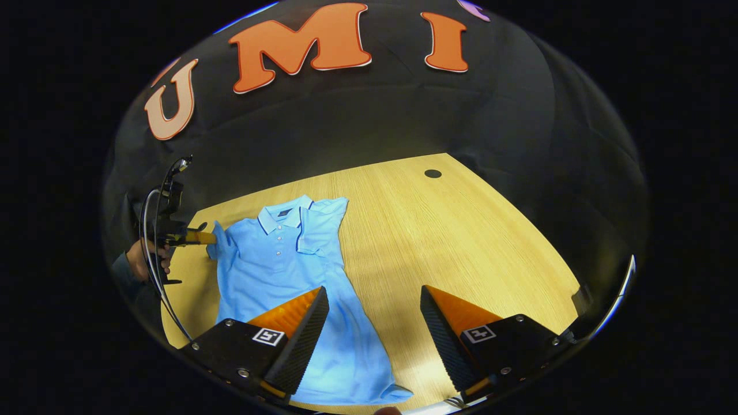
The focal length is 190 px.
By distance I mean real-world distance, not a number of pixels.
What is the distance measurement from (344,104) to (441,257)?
1.531ft

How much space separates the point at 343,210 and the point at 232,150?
0.413 m

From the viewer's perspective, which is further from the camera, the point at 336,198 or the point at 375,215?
the point at 336,198

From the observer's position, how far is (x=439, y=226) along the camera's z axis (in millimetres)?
363

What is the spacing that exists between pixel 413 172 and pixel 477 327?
20.86 inches

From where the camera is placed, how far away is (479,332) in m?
0.061

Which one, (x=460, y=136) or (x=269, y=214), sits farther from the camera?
(x=460, y=136)

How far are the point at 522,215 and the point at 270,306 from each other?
57.6cm

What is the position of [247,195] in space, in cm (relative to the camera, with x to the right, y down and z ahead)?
(-45.6, -7.1, 57.9)

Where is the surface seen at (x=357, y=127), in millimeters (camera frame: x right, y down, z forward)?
(-35, -275, 479)

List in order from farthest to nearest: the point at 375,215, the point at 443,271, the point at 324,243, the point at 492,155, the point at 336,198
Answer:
the point at 492,155 → the point at 336,198 → the point at 375,215 → the point at 324,243 → the point at 443,271

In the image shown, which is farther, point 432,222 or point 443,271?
point 432,222

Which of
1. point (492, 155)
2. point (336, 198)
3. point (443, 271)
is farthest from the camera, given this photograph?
point (492, 155)

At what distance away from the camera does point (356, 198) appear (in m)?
0.478

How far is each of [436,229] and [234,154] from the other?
1.988 ft

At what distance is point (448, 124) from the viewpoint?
1.672 ft

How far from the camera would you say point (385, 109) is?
443 millimetres

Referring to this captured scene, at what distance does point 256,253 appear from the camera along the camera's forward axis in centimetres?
35.8

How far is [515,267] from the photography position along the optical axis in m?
0.247

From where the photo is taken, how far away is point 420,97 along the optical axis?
1.374 ft

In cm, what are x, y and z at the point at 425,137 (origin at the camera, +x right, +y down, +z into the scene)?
(18.5, -28.2, 55.2)

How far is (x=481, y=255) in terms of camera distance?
28.6 cm

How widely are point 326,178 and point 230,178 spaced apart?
0.349 m
